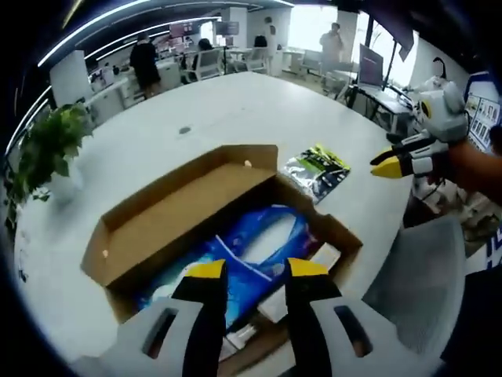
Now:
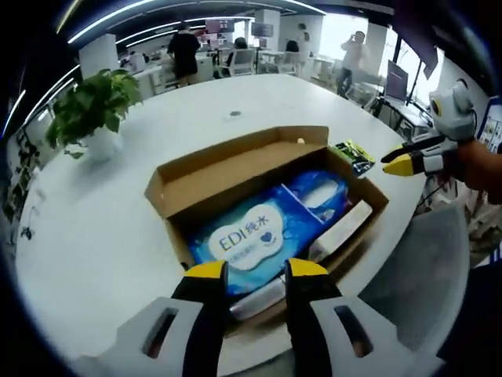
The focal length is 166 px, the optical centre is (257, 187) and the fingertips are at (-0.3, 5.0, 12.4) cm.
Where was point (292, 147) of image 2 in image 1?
[236, 175]
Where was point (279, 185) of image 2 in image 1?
[214, 238]
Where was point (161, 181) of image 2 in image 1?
[105, 231]
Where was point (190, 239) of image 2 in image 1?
[135, 298]
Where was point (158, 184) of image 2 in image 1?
[102, 238]
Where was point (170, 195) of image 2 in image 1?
[113, 251]
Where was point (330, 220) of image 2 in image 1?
[280, 275]
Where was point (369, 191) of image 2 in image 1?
[336, 231]
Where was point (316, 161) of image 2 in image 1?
[265, 192]
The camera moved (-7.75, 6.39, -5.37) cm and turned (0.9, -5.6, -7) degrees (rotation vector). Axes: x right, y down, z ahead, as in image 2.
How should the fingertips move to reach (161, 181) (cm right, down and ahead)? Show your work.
In image 1: (105, 231)
Lens distortion: too large to triangulate
Depth by eye ≈ 28.0 cm
Right of the camera ≈ -18.4 cm
Down from the camera ≈ -1.2 cm
Offset = (right, down, depth) − fingertips = (-18.4, -1.2, 28.0) − (-0.3, 5.0, 12.4) = (-18.1, -6.2, 15.6) cm
Between the fingers? no
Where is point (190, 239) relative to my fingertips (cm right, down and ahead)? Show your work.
In image 1: (135, 298)
Lens distortion: too large to triangulate
Depth by eye ≈ 21.8 cm
Right of the camera ≈ -9.7 cm
Down from the camera ≈ 7.6 cm
Offset = (right, down, depth) − fingertips = (-9.7, 7.6, 21.8) − (-0.3, 5.0, 12.4) = (-9.4, 2.6, 9.4) cm
Between the fingers? no
